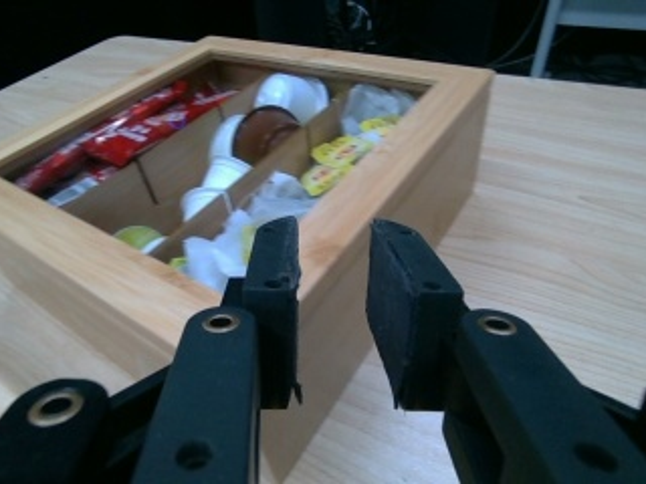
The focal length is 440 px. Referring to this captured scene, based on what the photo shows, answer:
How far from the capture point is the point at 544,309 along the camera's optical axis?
238mm

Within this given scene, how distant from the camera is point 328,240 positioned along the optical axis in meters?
0.16

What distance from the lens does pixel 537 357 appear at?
0.06 meters

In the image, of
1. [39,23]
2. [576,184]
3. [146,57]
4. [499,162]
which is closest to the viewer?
[576,184]

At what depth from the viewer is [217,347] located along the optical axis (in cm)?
6.4

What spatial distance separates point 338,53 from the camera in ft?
1.02

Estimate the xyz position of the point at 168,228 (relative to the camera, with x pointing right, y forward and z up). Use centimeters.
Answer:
(-10.0, 27.9, 0.8)

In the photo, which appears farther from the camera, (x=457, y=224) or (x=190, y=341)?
(x=457, y=224)

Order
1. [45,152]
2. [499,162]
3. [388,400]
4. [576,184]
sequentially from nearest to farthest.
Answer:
1. [388,400]
2. [45,152]
3. [576,184]
4. [499,162]

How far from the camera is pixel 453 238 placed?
0.925 feet

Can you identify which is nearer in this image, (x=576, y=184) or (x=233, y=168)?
(x=233, y=168)

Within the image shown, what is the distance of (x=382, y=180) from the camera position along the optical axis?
0.19 meters

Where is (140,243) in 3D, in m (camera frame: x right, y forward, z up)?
(-0.094, 0.220, -0.001)

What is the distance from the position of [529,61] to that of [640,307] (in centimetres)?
188.4

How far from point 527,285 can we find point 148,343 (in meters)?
0.20

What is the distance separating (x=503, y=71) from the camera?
6.132ft

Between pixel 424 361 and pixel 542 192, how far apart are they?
0.27 metres

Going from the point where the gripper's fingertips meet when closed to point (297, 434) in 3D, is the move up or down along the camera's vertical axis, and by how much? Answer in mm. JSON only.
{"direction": "down", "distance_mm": 74}

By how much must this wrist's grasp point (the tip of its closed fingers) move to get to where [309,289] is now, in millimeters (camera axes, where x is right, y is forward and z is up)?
(-7, 34, -9)

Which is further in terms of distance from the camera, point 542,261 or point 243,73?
point 243,73

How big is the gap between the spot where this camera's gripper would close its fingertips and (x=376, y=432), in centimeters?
11.8

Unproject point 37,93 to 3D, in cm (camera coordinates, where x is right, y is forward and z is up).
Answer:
(-36.5, 53.6, 19.0)

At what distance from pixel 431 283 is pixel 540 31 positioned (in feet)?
6.75

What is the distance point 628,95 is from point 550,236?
0.21m

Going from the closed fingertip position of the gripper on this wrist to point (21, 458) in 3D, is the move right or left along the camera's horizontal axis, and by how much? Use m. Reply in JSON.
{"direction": "left", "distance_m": 0.036}

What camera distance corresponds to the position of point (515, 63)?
1834mm

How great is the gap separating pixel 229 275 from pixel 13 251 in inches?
4.45
